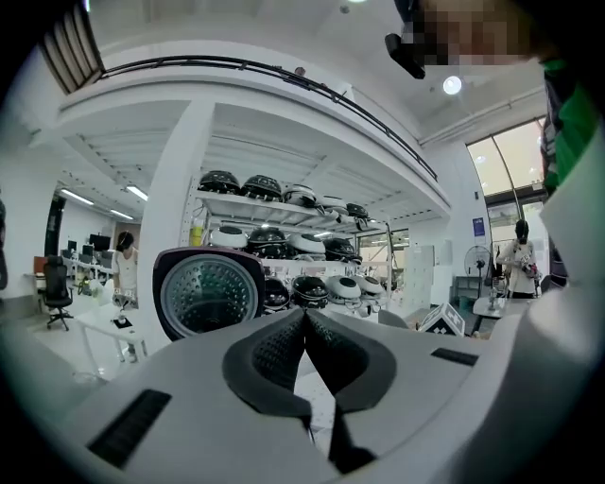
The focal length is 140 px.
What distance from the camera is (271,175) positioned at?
243.3 centimetres

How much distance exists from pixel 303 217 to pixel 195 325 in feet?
4.143

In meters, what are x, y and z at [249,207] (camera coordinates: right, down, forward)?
(-0.409, -0.269, 1.072)

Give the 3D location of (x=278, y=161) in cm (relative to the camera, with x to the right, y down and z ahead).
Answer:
(-35.2, -124.5, 202.8)

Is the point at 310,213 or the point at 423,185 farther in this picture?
the point at 423,185

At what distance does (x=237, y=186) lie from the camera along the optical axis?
0.999 meters

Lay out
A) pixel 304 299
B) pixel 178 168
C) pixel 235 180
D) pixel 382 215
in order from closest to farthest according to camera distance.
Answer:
1. pixel 178 168
2. pixel 235 180
3. pixel 304 299
4. pixel 382 215

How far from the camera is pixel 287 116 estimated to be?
102.7 centimetres

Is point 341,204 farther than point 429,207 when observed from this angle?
No

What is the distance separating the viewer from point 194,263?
0.893 ft

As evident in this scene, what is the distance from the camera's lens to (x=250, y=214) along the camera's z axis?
133.0cm

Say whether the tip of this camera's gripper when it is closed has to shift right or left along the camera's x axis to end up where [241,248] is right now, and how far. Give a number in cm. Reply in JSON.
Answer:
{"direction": "left", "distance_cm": 43.0}

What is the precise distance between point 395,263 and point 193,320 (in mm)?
5856

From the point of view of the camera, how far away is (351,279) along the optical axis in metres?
1.480

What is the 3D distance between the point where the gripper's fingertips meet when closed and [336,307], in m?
1.308

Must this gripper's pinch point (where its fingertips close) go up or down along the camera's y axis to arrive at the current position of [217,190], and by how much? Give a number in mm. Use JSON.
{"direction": "up", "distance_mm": 400}

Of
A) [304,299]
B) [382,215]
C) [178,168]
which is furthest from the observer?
[382,215]

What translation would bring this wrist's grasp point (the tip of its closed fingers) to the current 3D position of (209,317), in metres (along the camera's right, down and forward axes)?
(-0.235, 0.134, 0.186)

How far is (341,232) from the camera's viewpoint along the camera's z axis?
203.9 cm

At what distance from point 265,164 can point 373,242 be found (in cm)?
533.7

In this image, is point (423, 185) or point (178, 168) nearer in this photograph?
point (178, 168)

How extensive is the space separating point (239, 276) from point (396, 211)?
4845mm

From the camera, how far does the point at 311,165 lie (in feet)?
7.013

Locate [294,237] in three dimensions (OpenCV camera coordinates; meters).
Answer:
(-0.059, -0.035, 1.236)

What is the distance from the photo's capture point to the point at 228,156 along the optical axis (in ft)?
6.084

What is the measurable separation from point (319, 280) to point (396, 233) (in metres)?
4.915

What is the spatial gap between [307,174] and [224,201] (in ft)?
5.987
